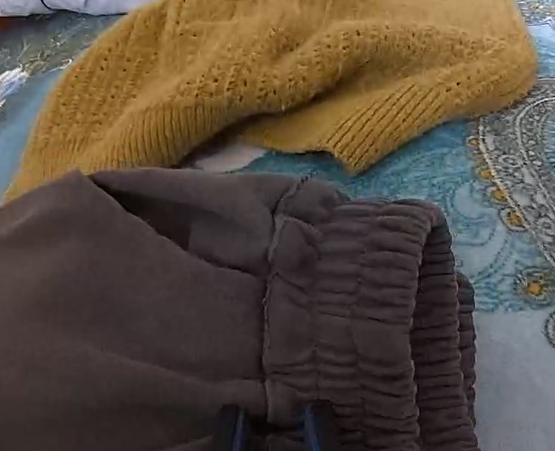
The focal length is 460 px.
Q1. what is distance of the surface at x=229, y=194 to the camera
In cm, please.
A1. 14.9

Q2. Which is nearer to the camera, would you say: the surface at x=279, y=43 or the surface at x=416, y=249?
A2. surface at x=416, y=249

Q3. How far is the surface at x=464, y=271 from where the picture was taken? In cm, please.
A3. 18.5

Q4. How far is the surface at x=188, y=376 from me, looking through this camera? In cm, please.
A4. 11.7

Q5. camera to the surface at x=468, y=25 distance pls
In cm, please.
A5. 30.8

